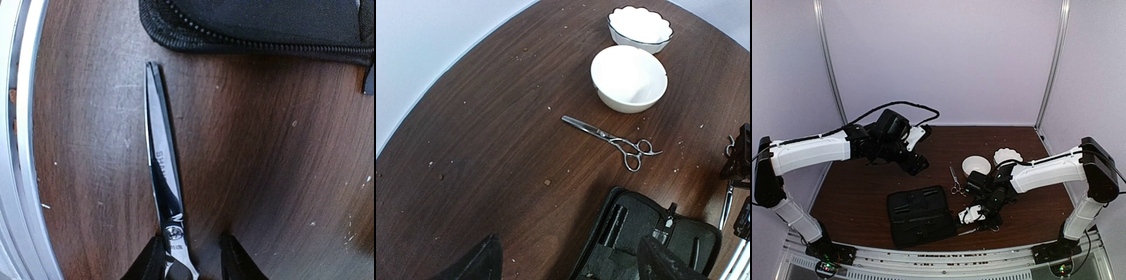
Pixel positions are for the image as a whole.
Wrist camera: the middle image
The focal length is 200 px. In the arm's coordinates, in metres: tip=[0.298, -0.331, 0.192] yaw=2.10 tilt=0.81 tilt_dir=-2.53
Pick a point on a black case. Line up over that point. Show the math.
Black case: pixel (639, 219)
Where the gripper would land: (581, 231)
Error right in the image ≈ 0.078 m
Error up in the image ≈ 0.012 m
Image right, in the arm's axes = (cos(yaw), sin(yaw)) = (cos(2.10), sin(2.10)) = (-0.505, 0.863)
Image up, in the arm's axes = (-sin(yaw), cos(yaw)) = (-0.863, -0.505)
Move = error right * image right + error up * image up = 0.078 * (-0.505, 0.863) + 0.012 * (-0.863, -0.505) = (-0.050, 0.061) m
Goal = tip + move = (0.298, -0.331) + (-0.050, 0.061) = (0.248, -0.270) m
Distance to move = sqrt((-0.050)^2 + 0.061^2) = 0.079 m
Lined up before the move (within 0.02 m)? 0.079 >= 0.02, so no
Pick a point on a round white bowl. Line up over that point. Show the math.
Round white bowl: pixel (628, 78)
Where the gripper would land: (581, 231)
Error right in the image ≈ 0.088 m
Error up in the image ≈ 0.242 m
Image right, in the arm's axes = (cos(yaw), sin(yaw)) = (cos(2.10), sin(2.10)) = (-0.505, 0.863)
Image up, in the arm's axes = (-sin(yaw), cos(yaw)) = (-0.863, -0.505)
Move = error right * image right + error up * image up = 0.088 * (-0.505, 0.863) + 0.242 * (-0.863, -0.505) = (-0.253, -0.046) m
Goal = tip + move = (0.298, -0.331) + (-0.253, -0.046) = (0.045, -0.377) m
Distance to move = sqrt((-0.253)^2 + (-0.046)^2) = 0.257 m
Lined up before the move (within 0.02 m)? 0.257 >= 0.02, so no
